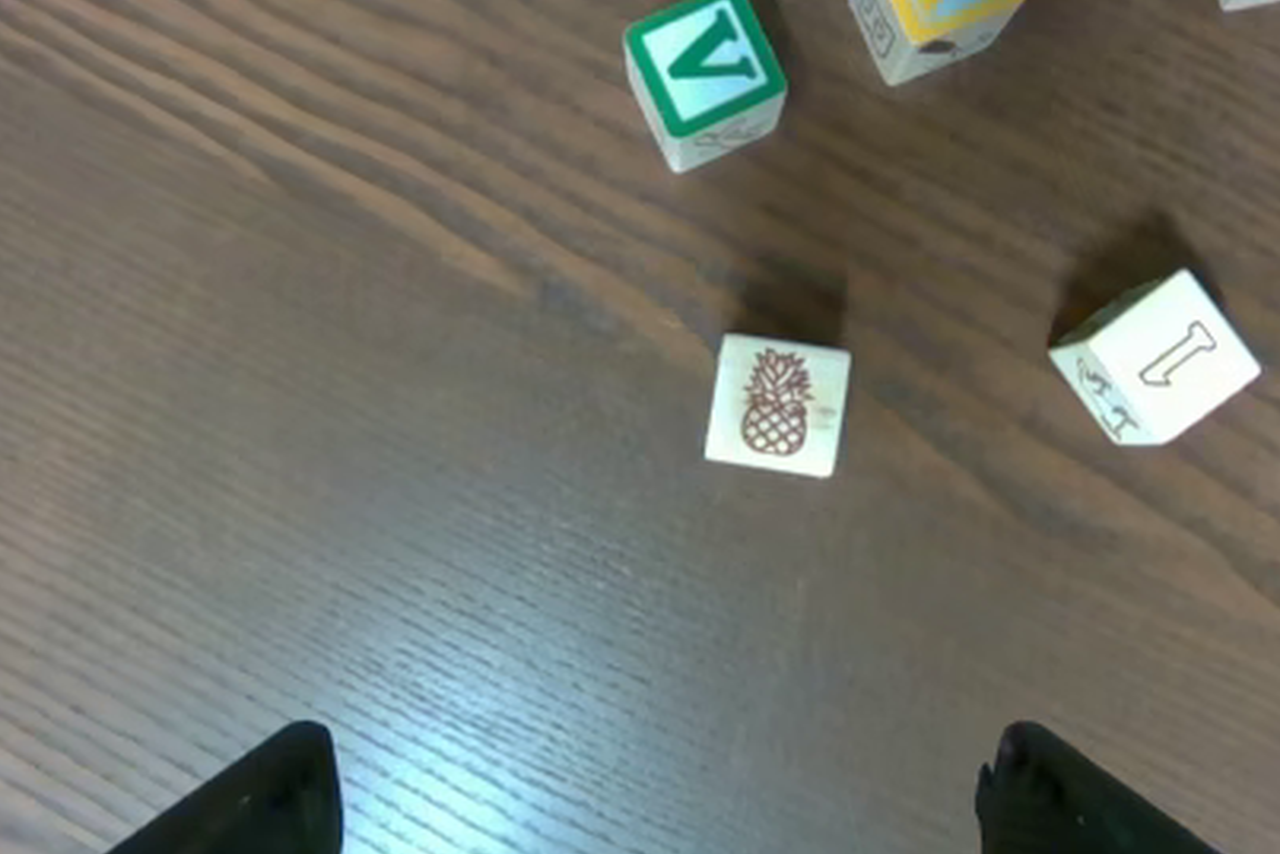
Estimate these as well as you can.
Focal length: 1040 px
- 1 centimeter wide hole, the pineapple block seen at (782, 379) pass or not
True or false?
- false
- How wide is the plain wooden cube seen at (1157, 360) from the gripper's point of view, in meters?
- 0.04 meters
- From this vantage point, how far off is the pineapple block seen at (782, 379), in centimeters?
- 24 centimeters
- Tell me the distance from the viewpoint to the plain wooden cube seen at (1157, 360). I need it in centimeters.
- 24 centimeters
